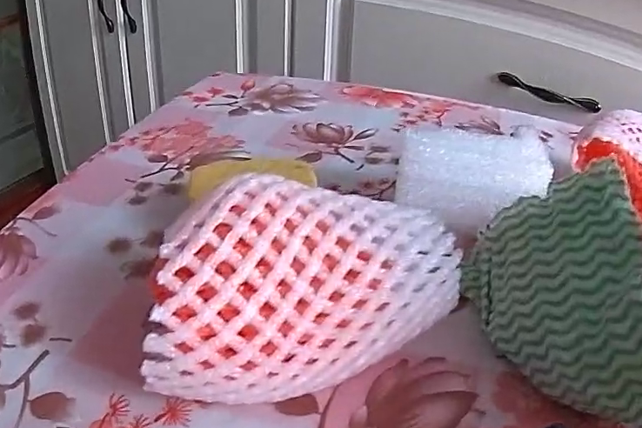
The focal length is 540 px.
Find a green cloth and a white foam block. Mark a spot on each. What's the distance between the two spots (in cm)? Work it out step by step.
Green cloth: at (557, 273), depth ~ 18.8 cm
White foam block: at (460, 175), depth ~ 27.2 cm
Difference in the image plane ~ 5.5 cm
Depth difference = 27.2 - 18.8 = 8.4 cm
Straight-line distance = sqrt(difference in the image plane**2 + depth difference**2) = sqrt(5.5**2 + 8.4**2) = 10.0 cm
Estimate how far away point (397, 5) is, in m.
0.61
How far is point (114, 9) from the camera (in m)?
0.86
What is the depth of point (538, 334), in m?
0.19
